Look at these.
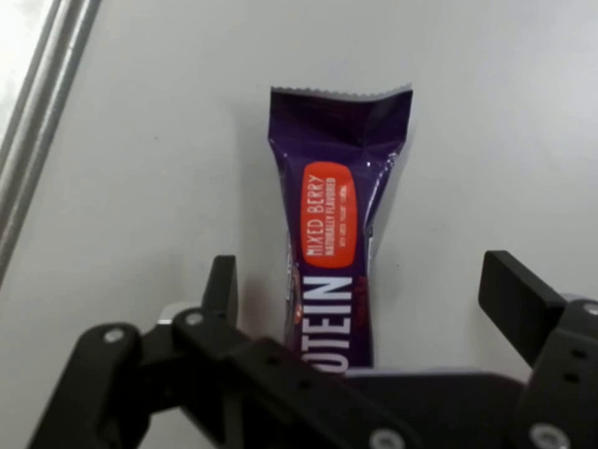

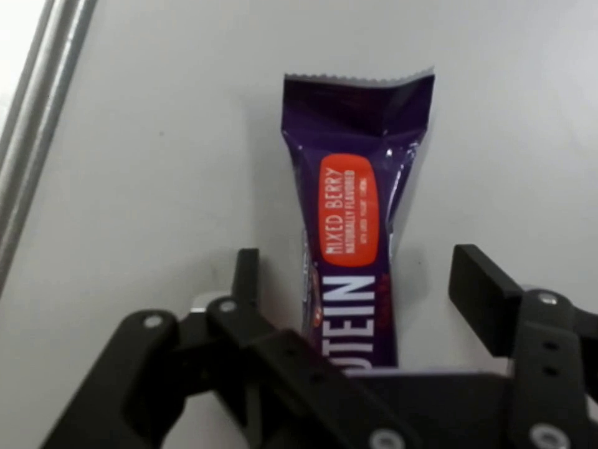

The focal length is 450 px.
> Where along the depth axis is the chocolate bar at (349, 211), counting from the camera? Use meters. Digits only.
0.149
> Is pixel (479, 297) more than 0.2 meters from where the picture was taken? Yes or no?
No
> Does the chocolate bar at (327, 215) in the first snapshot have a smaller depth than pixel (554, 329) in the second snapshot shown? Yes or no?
No
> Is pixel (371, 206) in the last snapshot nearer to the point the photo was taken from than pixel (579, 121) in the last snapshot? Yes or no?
Yes
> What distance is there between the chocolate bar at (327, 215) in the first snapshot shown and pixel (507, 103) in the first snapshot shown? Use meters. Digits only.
0.087
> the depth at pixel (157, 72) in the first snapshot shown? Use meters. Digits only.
0.163
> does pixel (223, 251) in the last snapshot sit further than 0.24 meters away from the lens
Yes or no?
No
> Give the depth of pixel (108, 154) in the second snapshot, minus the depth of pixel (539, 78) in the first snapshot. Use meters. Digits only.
-0.027
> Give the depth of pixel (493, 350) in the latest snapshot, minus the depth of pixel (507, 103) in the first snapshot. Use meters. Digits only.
-0.045
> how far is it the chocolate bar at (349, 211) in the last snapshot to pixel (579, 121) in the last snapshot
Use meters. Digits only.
0.100
